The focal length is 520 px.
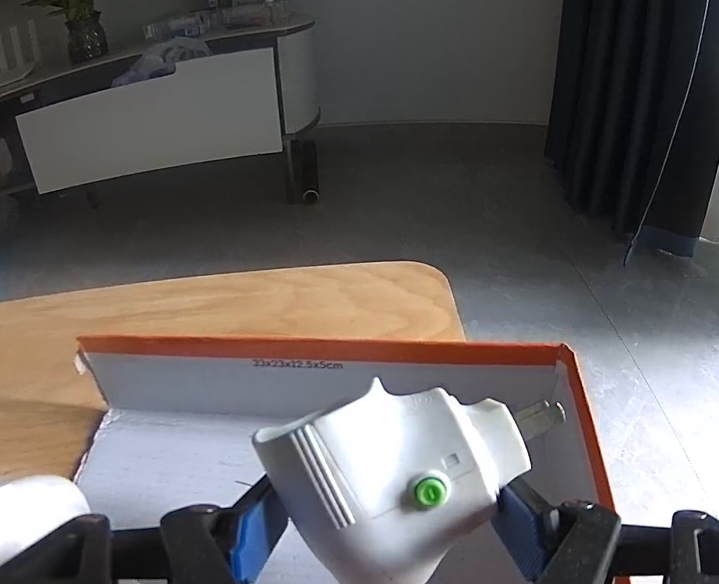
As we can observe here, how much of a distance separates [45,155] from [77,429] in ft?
3.305

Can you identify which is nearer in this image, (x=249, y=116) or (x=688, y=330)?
(x=688, y=330)

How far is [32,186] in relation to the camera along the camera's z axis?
116.7 centimetres

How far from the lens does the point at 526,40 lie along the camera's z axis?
1.299m

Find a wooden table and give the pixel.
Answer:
[174, 323]

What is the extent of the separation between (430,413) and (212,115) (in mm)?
1013

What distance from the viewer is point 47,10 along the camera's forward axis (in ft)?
3.663

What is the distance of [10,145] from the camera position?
129.2 cm

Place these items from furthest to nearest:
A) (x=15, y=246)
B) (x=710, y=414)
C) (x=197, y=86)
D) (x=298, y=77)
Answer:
(x=15, y=246) → (x=298, y=77) → (x=197, y=86) → (x=710, y=414)

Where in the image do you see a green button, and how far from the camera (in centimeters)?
(429, 492), 10.5 centimeters

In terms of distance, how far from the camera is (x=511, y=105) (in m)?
1.438

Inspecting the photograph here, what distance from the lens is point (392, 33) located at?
130.7 cm

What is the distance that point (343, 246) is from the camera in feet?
3.545

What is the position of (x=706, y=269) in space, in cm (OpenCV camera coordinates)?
(77.5, -7.4, 98.5)

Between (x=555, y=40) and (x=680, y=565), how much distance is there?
1.527m

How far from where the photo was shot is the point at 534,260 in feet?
3.317

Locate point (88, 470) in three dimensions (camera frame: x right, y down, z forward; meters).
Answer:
(-0.131, 0.081, 0.214)

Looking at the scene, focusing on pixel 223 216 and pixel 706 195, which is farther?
pixel 223 216

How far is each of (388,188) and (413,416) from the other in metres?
1.213
